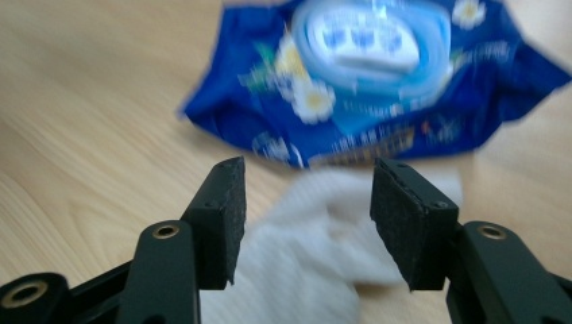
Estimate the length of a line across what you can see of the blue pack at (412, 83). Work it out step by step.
Physical size: about 19.9 cm
Opposite edges: (201, 83), (565, 83)
Apparent size = 565 - 201 = 364 px
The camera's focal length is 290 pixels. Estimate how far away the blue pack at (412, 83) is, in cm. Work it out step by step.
Depth = focal length * physical size / apparent size = 290 * 19.9 / 364 = 15.9 cm
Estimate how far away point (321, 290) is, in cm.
13.1
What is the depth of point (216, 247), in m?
0.068
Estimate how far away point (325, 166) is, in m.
0.170
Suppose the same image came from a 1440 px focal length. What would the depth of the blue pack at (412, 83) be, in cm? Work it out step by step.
Depth = focal length * physical size / apparent size = 1440 * 19.9 / 364 = 78.7 cm
